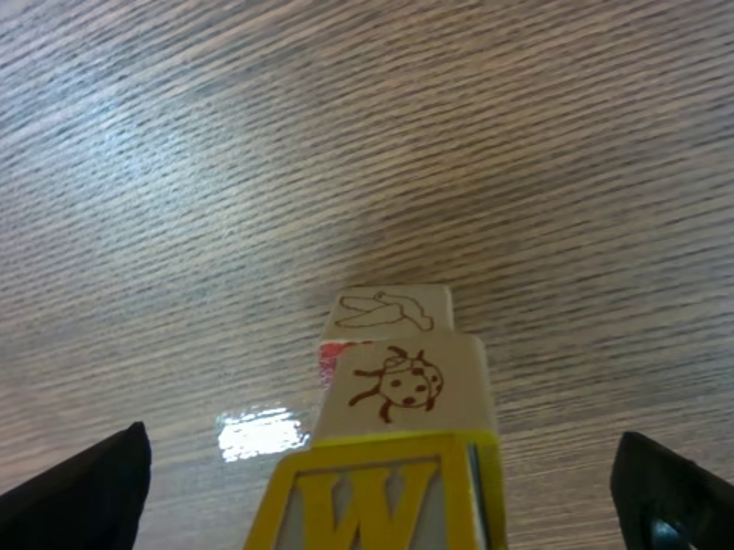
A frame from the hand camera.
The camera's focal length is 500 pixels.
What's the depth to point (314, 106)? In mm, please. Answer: 119 mm from the camera.
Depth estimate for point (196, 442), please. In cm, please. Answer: I'd estimate 16.2 cm.
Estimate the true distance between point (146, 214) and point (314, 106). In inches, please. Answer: I'd say 2.2 in.
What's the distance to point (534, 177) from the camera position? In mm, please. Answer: Roughly 118 mm.
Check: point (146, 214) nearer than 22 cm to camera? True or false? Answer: true
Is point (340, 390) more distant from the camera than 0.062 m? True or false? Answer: true
